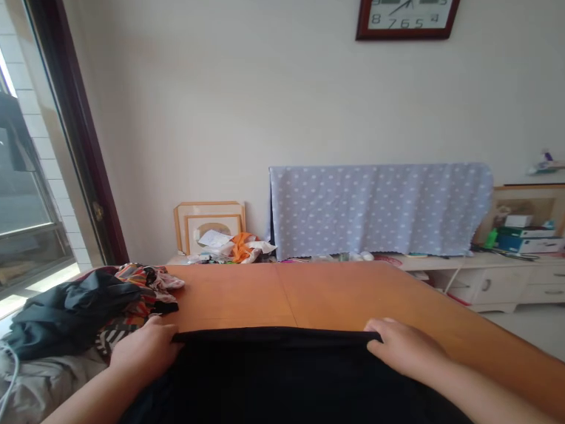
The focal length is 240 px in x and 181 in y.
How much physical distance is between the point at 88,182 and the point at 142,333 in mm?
1257

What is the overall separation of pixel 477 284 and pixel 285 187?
1598 mm

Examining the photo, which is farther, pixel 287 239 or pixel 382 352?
pixel 287 239

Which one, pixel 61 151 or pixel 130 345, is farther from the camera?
pixel 61 151

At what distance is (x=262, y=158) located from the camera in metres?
2.08

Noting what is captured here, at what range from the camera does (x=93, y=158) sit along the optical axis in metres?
1.15

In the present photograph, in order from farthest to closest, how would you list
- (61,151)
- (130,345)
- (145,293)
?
(61,151) → (145,293) → (130,345)

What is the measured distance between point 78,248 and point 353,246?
69.49 inches

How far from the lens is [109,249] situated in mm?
1281

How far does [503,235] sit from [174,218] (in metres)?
2.35

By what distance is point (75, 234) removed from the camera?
50.01 inches

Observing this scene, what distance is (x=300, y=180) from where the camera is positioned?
4.547 feet

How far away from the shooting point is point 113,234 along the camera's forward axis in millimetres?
1292

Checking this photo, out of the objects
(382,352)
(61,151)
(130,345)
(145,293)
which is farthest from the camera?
(61,151)

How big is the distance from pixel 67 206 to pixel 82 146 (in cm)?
46.0

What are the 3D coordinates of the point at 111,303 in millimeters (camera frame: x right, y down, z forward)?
(-347, 247, 404)

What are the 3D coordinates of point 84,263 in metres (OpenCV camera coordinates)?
(-1.295, 0.444, 1.320)

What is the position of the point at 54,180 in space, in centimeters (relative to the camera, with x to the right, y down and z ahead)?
(-123.9, -23.4, 114.8)

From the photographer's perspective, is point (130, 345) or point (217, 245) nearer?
point (130, 345)

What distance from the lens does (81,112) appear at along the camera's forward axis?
3.643 feet

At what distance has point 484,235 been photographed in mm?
2082

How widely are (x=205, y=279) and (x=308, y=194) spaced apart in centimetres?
90.8

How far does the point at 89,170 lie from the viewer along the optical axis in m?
1.15
